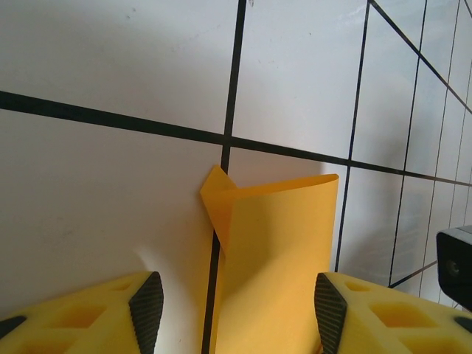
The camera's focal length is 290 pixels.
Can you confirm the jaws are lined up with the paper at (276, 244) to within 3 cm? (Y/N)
Y

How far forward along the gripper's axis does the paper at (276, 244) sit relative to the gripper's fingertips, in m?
around 0.02 m

